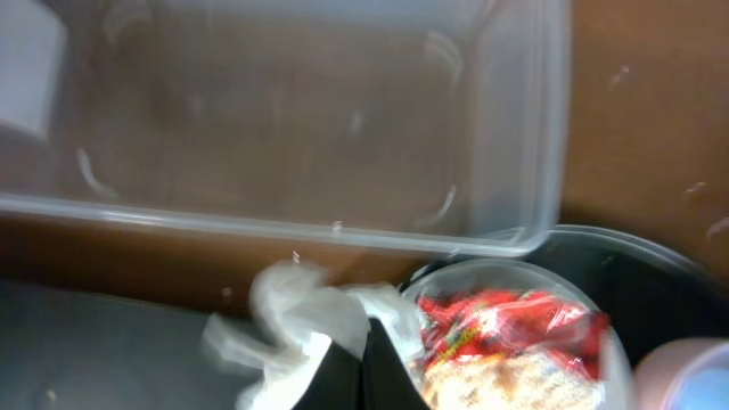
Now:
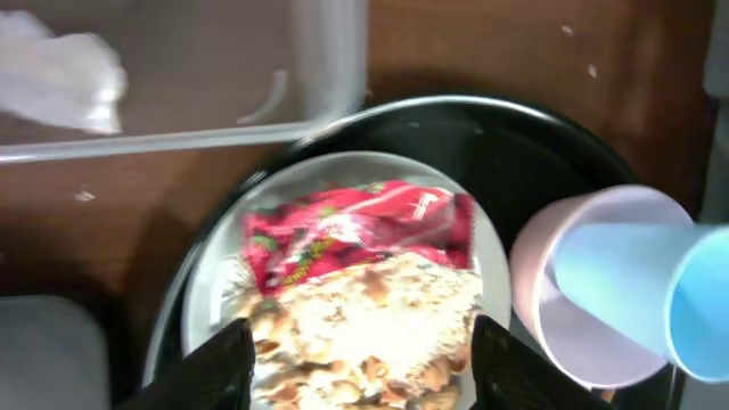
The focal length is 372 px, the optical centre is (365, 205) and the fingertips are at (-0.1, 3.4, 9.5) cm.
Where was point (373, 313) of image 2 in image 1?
[500, 403]
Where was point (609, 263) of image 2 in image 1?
out of view
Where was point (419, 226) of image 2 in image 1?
[555, 334]
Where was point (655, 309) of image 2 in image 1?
out of view
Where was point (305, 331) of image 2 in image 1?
[442, 405]
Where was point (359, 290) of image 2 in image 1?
[491, 379]
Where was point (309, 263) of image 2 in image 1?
[458, 346]
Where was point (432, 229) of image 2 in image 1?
[565, 338]
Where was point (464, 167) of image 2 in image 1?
[594, 289]
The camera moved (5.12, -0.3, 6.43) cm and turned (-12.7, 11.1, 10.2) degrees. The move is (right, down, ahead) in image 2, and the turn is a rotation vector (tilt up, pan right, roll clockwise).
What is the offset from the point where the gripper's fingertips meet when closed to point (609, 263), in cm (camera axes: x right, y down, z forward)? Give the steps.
In image 1: out of view, so can't triangulate
Estimated depth ≈ 20.4 cm
Right of the camera ≈ 13.6 cm
Down from the camera ≈ 3.2 cm
From the fingertips = (right, down, depth) - fingertips = (13.6, 3.2, 20.4) - (-0.1, 3.4, 9.5) = (13.7, -0.2, 10.9) cm
Would the fingertips close on that exact spot? no
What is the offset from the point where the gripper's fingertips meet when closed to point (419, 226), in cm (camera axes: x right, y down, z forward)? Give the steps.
In image 1: (555, 334)
Lens distortion: small
Without the rotation = (555, 334) rotated by (12.7, -11.1, -10.2) degrees = (476, 216)
Disparity in x = 476 - 419 = 57 px
Pixels from centre = 476 - 365 = 111 px
Depth = (focal length × move right - pixels from centre × move ahead) / disparity = (372 × 5.12 - 111 × 6.43) / 57 = (1904.64 - 713.73) / 57 = 1190.91 / 57 = 20.9 cm
Right of the camera = (x - centre x) × depth / focal length = (419 - 365) × 20.9 / 372 = 3.0 cm
Down from the camera = (y - centre y) × depth / focal length = (226 - 205) × 20.9 / 372 = 1.2 cm
From the fingertips = (right, down, depth) - fingertips = (3.0, 1.2, 20.9) - (-0.1, 3.4, 9.5) = (3.1, -2.2, 11.4) cm
Would the fingertips close on that exact spot? no
